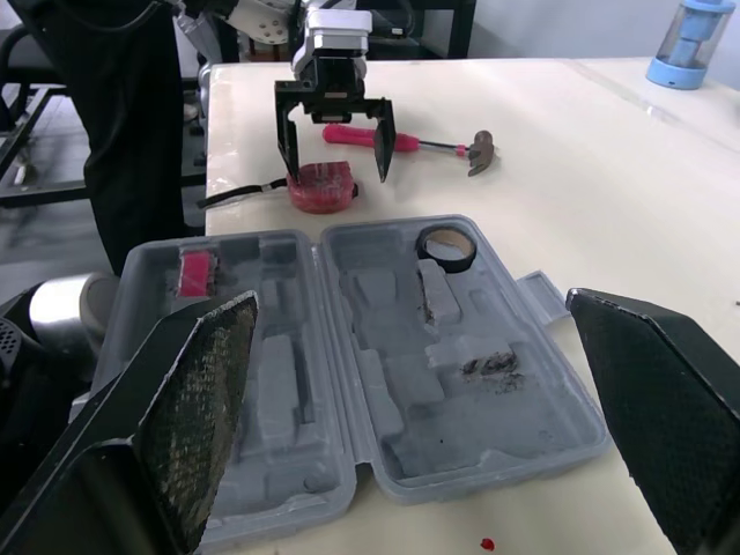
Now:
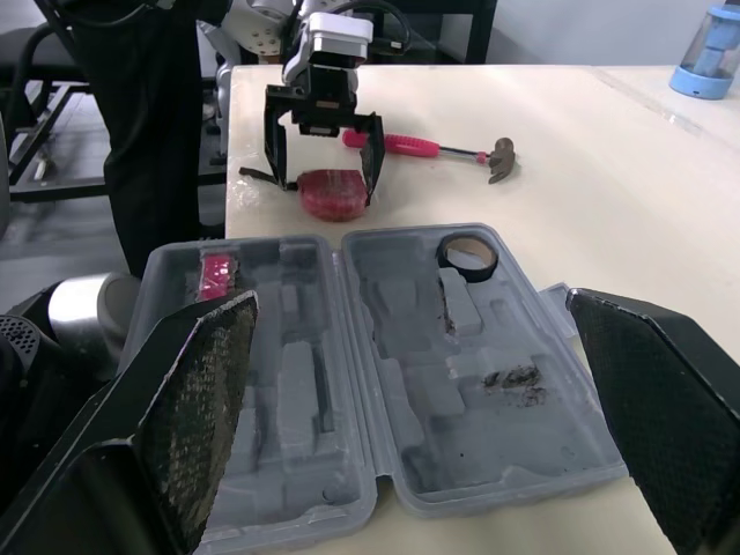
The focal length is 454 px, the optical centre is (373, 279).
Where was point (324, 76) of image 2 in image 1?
moved
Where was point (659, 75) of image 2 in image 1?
[636, 67]
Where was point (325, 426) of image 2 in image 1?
[306, 417]
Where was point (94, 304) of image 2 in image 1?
[76, 304]
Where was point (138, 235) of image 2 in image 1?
[120, 237]
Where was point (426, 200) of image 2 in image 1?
[405, 193]
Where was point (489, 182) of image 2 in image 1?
[469, 174]
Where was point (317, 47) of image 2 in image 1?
moved
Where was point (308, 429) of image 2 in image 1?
[289, 420]
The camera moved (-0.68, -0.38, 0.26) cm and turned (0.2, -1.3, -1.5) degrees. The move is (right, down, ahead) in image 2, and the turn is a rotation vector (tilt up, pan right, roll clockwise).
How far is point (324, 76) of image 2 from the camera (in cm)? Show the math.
Same point in image 1: it moved, so can't triangulate
Depth ≈ 35.3 cm
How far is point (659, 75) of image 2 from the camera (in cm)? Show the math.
Same point in image 1: (636, 67)
Lens distortion: small
Without the rotation = (636, 67) rotated by (-0.2, 1.3, 1.5) degrees = (655, 73)
Shift in x = 655 - 659 = -4 px, too small to triangulate
Depth ≈ 71.5 cm
